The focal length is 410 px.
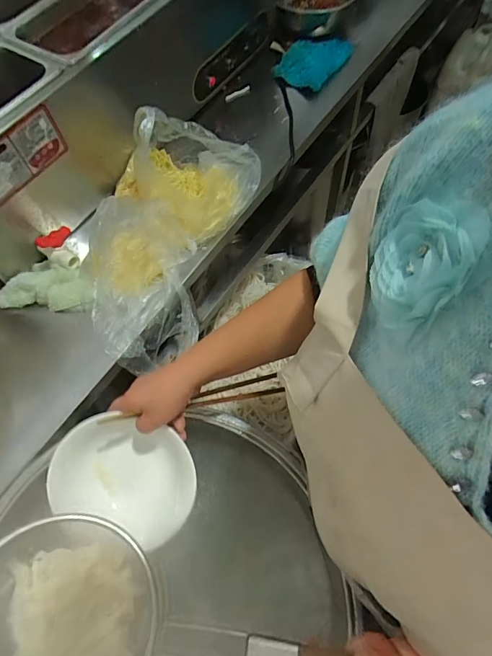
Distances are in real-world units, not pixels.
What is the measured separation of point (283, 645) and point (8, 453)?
0.690 meters

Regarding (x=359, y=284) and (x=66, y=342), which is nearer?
(x=359, y=284)

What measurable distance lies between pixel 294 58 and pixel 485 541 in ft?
3.190

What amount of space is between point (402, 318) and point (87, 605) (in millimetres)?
394

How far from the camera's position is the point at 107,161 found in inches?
29.76

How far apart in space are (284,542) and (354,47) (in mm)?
1019

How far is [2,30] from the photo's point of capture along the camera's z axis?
2.085 ft

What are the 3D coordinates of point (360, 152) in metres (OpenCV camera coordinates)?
(0.373, -0.573, 1.350)

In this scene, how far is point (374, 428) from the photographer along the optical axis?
0.849 ft

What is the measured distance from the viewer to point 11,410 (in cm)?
81.5

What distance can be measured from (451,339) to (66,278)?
0.633m

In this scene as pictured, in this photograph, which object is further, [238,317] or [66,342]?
[66,342]

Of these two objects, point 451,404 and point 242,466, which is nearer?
point 451,404

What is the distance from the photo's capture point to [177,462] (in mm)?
546

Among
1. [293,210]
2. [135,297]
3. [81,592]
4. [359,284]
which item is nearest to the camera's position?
[359,284]

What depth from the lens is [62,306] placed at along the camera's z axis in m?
0.682

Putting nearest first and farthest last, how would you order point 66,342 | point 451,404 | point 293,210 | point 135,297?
point 451,404 → point 135,297 → point 66,342 → point 293,210

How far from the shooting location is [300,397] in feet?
1.067

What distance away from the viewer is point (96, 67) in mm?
642

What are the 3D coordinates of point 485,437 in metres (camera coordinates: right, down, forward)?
(0.120, 0.055, 0.208)

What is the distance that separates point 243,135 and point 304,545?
0.766 m

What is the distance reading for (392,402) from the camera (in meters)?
0.248

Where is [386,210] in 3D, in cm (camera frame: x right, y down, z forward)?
(8.5, -7.1, 24.9)
